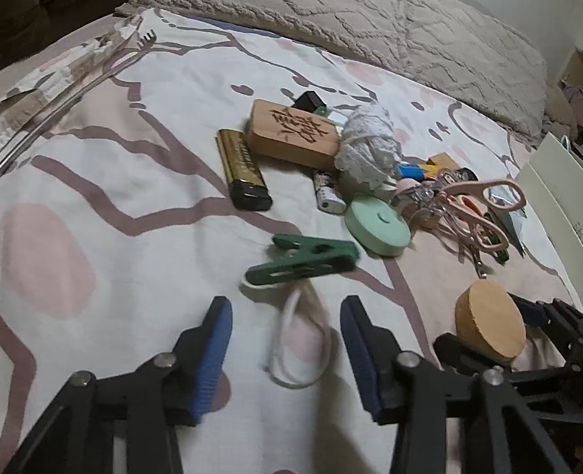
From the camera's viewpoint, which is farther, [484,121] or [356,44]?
[356,44]

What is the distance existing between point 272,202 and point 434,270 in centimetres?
12.7

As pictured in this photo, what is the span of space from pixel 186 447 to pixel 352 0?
2.588 ft

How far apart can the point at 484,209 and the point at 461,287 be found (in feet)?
0.472

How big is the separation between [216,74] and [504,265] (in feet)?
1.173

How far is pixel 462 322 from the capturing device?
0.541ft

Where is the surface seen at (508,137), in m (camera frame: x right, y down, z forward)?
(0.474, -0.212, 0.486)

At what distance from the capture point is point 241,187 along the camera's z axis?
0.169 meters

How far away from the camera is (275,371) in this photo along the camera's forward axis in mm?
112

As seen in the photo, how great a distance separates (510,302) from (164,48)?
44.5 cm

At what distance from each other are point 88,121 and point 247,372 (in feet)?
0.615

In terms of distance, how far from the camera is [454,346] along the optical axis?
0.143 m

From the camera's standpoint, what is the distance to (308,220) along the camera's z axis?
0.184 meters

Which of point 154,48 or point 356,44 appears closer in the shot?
point 154,48

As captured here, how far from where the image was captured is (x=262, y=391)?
105mm

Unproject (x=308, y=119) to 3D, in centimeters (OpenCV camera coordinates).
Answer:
(1.5, -10.1, 23.9)

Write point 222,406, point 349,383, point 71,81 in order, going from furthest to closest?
point 71,81 > point 349,383 > point 222,406

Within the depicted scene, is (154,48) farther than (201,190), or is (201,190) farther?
(154,48)

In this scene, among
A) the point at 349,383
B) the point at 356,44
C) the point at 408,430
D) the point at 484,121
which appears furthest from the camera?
the point at 356,44

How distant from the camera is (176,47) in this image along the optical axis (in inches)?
11.52

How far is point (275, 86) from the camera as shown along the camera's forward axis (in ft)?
1.022

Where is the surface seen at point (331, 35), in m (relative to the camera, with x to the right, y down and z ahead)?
(0.092, -0.440, 0.531)

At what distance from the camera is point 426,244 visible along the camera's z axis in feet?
0.701
